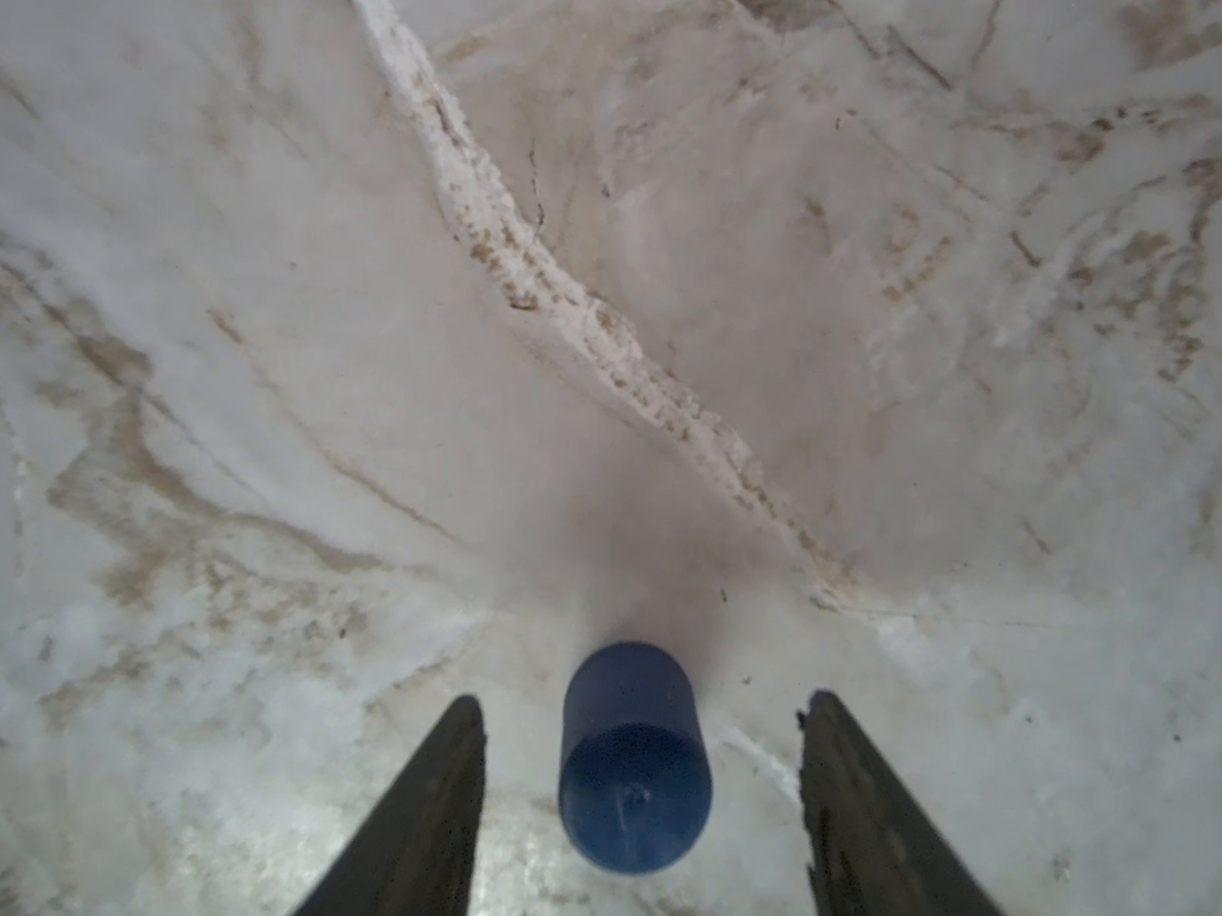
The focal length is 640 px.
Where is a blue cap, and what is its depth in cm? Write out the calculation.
Position in the image: (631, 762)
Edges: (561, 758), (706, 758)
Span in pixels = 706 - 561 = 145 px
Physical span ~ 2.3 cm
Depth = focal length * physical span / span in pixels = 640 * 2.3 / 145 = 10.2 cm
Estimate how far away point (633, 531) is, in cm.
12.5
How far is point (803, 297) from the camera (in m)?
0.126
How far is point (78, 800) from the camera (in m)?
0.119
